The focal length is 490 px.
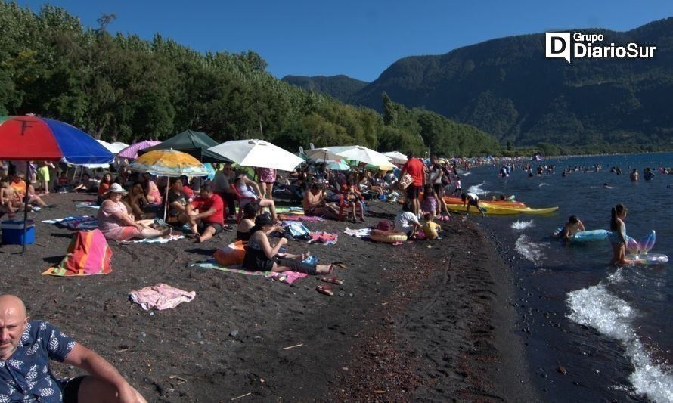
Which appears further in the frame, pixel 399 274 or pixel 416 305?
pixel 399 274

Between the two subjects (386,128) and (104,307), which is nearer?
(104,307)

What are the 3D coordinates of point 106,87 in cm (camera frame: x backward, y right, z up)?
(-3206, -1503, 745)

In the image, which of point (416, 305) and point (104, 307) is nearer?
point (104, 307)

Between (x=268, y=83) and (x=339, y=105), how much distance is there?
10.4 m

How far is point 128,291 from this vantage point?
631 cm

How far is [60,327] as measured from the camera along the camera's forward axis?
507 cm

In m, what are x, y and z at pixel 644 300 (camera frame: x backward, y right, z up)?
(-8.46, 5.31, -1.71)

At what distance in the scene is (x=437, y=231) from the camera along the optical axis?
1395 cm

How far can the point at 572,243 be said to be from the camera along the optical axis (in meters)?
13.6

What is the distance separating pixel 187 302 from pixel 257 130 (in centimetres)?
4016

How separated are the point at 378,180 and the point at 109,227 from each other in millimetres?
17388

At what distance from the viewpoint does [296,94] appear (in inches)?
2470

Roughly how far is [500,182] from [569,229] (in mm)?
36947

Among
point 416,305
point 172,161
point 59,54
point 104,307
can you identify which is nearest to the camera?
point 104,307

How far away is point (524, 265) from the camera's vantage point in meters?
11.3

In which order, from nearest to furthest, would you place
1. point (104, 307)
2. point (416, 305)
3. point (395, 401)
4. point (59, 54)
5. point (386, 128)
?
point (395, 401)
point (104, 307)
point (416, 305)
point (59, 54)
point (386, 128)

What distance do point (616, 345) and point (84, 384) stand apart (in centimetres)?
628

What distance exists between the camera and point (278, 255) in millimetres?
8328

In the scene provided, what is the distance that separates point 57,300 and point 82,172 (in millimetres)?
16117

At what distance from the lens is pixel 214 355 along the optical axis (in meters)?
5.02

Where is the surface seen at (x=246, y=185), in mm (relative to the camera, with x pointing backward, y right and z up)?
(-11945, -2198, 386)

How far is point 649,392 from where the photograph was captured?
523 centimetres
